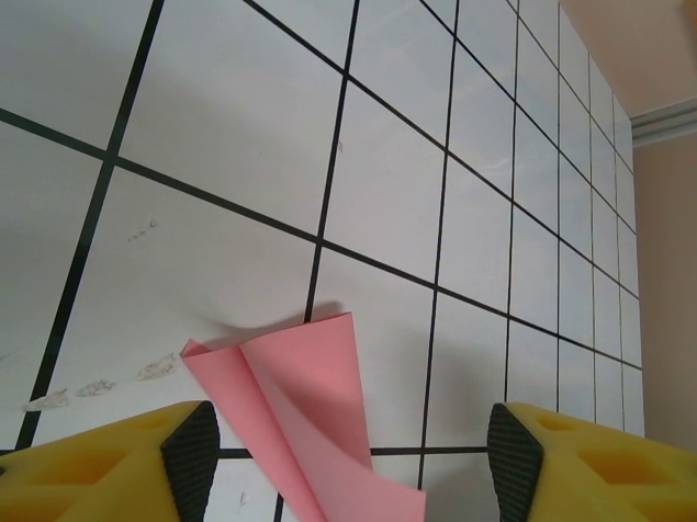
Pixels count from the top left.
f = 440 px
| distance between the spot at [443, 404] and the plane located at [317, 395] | 0.106 m |
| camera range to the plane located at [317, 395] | 0.207 m |
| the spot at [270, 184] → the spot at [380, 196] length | 0.076 m |
